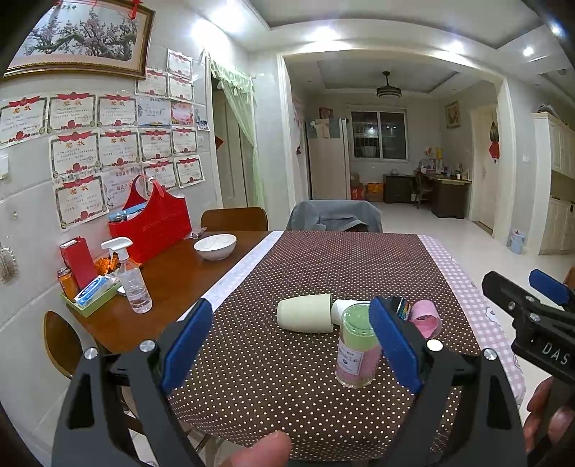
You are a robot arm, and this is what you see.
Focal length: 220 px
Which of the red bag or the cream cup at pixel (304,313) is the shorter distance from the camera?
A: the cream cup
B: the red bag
A
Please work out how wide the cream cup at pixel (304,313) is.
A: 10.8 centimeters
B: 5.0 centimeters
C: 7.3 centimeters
C
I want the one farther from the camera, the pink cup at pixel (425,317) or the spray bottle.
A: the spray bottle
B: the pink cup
A
